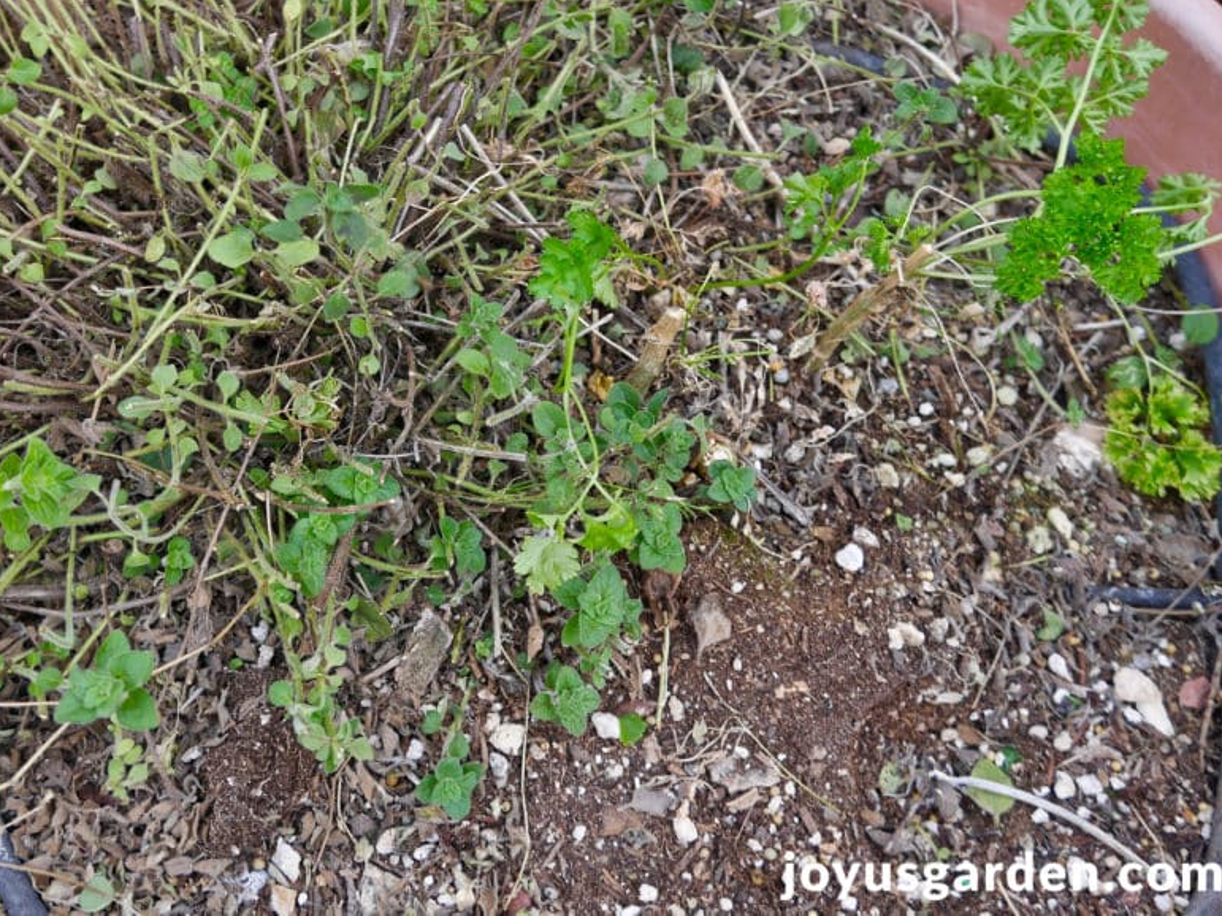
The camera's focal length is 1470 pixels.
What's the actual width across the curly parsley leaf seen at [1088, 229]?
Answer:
5.2 centimetres.
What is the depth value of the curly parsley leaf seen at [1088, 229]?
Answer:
42.8 centimetres.
